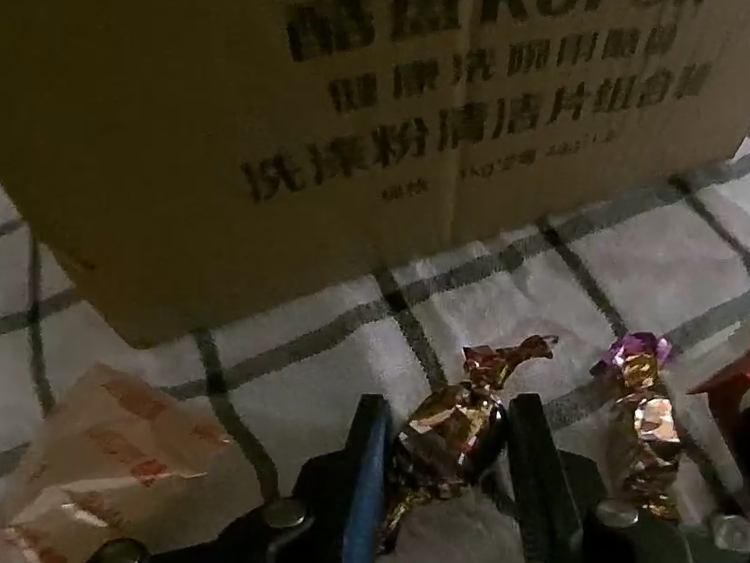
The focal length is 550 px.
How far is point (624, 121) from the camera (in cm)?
14.9
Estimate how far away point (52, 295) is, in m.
0.158
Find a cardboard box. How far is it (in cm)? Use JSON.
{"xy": [277, 3], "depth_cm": 8.3}
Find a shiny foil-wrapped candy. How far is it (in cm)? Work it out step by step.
Pixel: (452, 436)
Edge pixels: (421, 403), (493, 462)
Size in pixels = sqrt((493 - 421)^2 + (462 - 403)^2) = 93 px
Real size: about 2.0 cm
Distance from the camera = focal length * real size / size in pixels = 550 * 2.0 / 93 = 11.8 cm
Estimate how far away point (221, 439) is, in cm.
11.4
